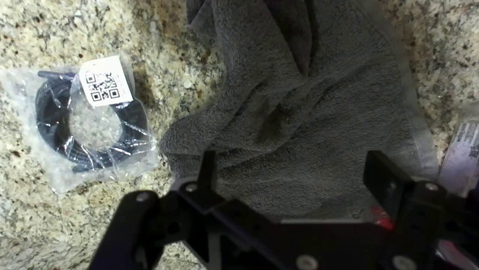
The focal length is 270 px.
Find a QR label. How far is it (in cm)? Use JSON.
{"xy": [102, 75], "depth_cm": 30.5}
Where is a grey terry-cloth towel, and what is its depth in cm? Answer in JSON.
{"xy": [315, 104], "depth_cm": 31.3}
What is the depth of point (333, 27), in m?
0.273
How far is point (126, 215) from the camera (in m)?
0.096
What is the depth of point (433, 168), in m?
0.346
